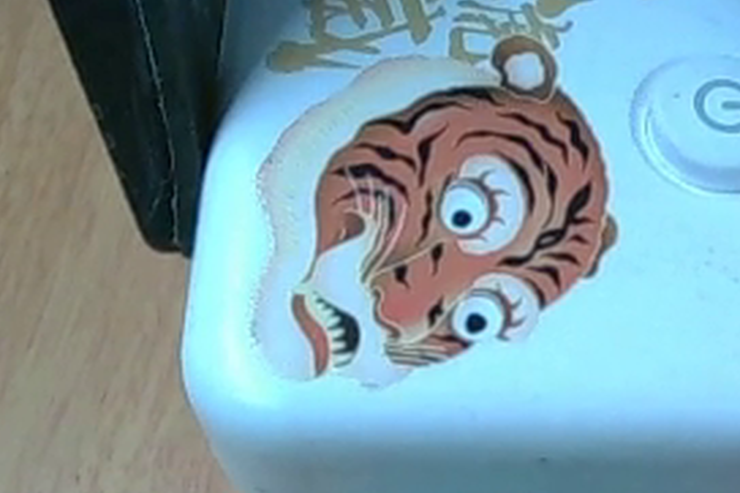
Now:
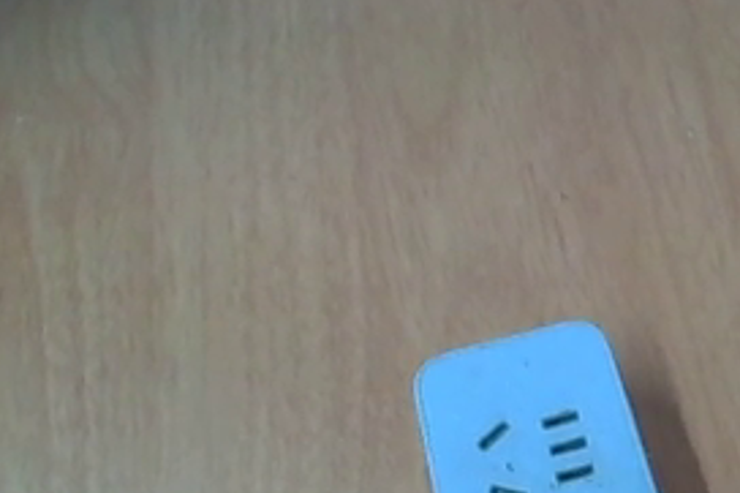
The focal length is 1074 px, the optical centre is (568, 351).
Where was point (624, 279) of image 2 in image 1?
hidden
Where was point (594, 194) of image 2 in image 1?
hidden
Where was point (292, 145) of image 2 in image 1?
hidden
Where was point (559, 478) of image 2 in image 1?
hidden
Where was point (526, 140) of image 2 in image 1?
hidden
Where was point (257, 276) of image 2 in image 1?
hidden
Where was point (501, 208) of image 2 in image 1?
hidden
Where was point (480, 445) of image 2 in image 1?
hidden
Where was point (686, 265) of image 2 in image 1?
out of view
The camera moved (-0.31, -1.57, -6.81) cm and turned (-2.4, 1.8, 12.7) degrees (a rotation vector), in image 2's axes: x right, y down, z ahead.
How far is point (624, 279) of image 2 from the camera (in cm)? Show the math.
Match in image 1: hidden, so can't triangulate
Depth: about 27.3 cm
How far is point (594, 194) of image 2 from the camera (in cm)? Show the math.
Match in image 1: hidden, so can't triangulate
Depth: about 28.7 cm
